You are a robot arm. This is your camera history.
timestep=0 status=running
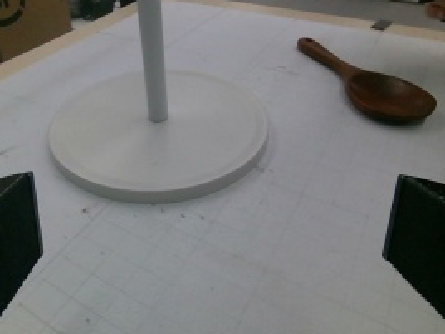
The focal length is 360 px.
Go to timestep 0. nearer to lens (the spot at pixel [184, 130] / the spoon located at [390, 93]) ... The spot at pixel [184, 130].
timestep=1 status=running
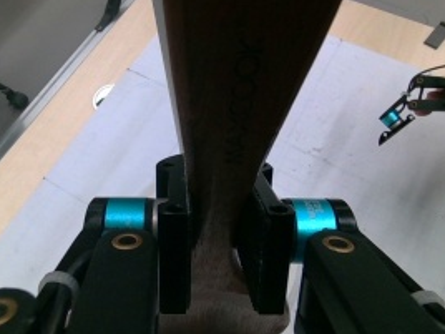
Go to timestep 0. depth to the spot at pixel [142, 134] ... 12.6 inches.
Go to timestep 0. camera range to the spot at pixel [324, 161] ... 12.7 inches.
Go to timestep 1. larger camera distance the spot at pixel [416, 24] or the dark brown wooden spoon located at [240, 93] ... The spot at pixel [416, 24].
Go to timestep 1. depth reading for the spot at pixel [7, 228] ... 16.6 inches.
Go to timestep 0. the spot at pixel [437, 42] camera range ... 21.5 inches.
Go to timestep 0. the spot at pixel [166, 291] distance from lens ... 8.4 inches.
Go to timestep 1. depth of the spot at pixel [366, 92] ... 20.5 inches.
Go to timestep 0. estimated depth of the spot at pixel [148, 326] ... 7.7 inches.
